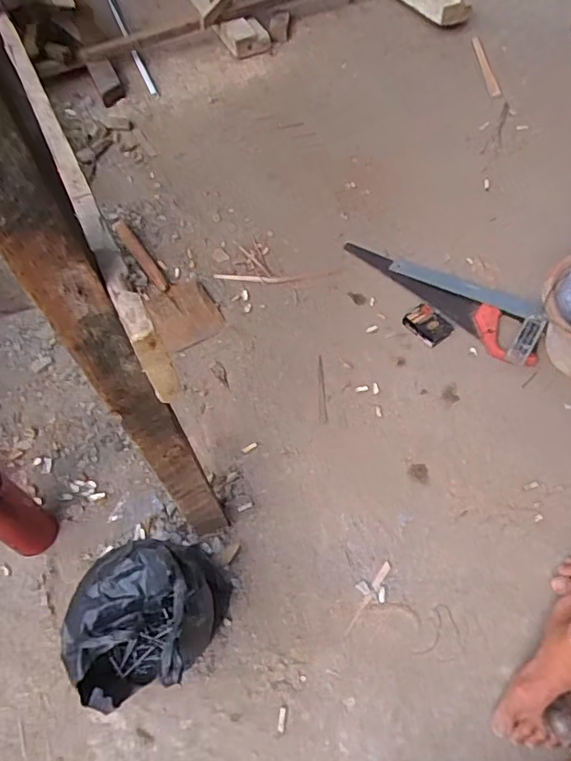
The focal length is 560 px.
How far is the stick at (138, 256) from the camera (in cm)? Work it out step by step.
Opposite edges: (116, 221), (167, 291)
True span: about 20.4 cm
Span in pixels = sqrt((167 - 116)^2 + (291 - 221)^2) = 87 px
Distance = focal length * true span / span in pixels = 560 * 20.4 / 87 = 131.3 cm
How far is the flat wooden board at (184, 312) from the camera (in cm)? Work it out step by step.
Opposite edges: (172, 283), (200, 342)
True span: about 14.3 cm
Span in pixels = sqrt((200 - 172)^2 + (342 - 283)^2) = 65 px
Distance = focal length * true span / span in pixels = 560 * 14.3 / 65 = 123.2 cm
